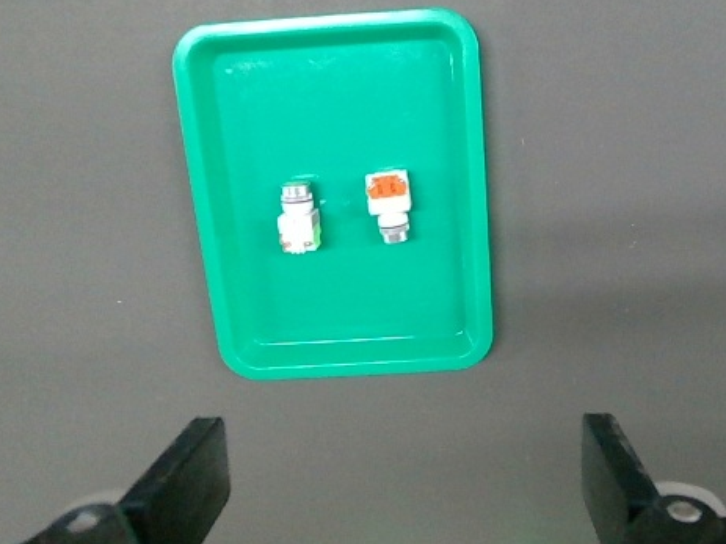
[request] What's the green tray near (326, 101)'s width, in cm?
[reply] 26.5 cm
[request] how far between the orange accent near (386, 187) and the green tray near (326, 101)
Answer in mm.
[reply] 97 mm
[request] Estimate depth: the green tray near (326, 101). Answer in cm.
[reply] 55.4 cm
